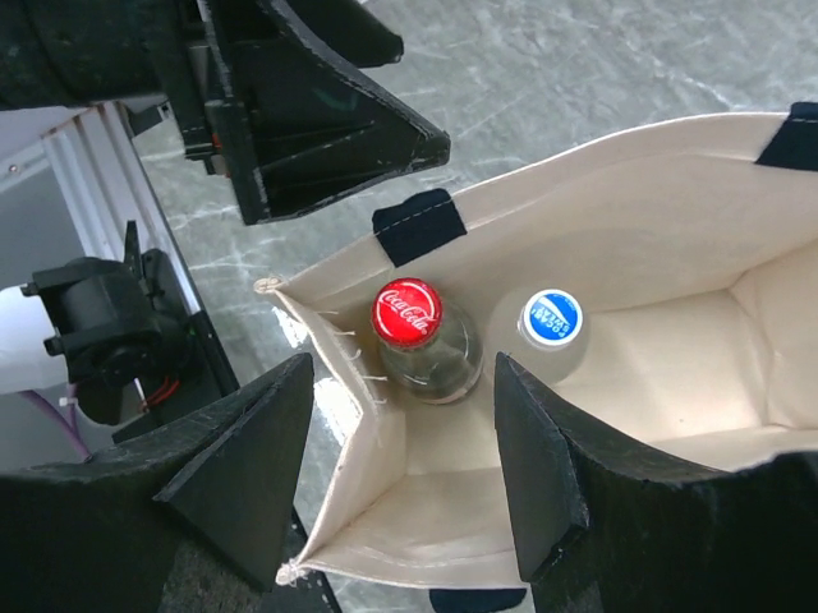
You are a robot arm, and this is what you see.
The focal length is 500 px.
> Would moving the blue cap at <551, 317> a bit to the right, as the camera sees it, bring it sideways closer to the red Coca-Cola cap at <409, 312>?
no
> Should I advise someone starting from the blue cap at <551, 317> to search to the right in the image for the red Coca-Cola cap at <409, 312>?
no
